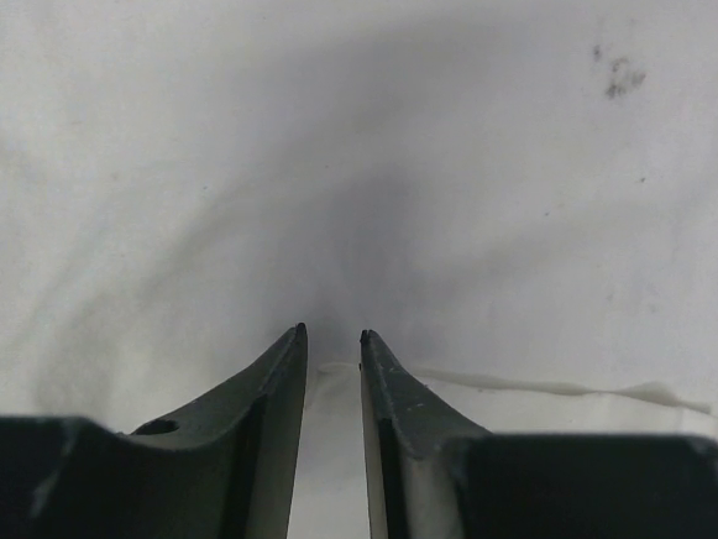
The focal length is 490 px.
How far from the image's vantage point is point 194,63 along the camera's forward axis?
131 millimetres

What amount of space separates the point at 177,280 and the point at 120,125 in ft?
0.149

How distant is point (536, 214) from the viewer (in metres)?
0.167

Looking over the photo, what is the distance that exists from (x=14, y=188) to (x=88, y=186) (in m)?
0.019

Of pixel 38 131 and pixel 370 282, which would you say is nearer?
pixel 38 131

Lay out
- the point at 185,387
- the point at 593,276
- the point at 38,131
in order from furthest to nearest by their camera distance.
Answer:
1. the point at 593,276
2. the point at 185,387
3. the point at 38,131

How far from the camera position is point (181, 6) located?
0.417 ft

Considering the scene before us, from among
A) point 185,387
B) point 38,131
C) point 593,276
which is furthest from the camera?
point 593,276

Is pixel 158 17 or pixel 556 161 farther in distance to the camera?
pixel 556 161

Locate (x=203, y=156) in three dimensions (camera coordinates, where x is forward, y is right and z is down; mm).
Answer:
(137, -44, -32)

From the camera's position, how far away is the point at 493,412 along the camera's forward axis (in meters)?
0.181

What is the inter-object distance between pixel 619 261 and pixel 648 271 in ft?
0.047

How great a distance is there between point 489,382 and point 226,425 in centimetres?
12.1

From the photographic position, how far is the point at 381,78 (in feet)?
0.473

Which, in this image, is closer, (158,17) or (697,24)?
(158,17)

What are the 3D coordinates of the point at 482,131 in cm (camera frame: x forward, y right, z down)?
(15.6, 3.9, -4.4)

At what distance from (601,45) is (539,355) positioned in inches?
4.23

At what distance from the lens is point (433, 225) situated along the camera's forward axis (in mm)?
159

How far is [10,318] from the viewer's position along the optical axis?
0.135 m

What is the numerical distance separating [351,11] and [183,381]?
0.121 meters

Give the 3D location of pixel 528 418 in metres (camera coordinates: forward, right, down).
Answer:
(0.185, 0.065, 0.057)

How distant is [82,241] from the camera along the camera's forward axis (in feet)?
0.440

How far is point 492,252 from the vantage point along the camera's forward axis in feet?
0.544
